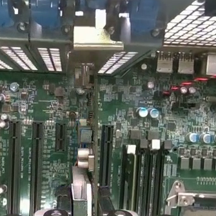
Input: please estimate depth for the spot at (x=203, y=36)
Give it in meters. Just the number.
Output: 0.181
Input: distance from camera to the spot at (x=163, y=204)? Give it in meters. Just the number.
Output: 0.237
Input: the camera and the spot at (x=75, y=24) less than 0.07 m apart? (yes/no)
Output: No
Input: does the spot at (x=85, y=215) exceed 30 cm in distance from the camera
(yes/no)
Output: No
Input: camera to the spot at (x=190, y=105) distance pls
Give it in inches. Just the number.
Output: 9.0
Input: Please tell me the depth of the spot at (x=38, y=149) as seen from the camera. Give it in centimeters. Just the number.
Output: 21.4
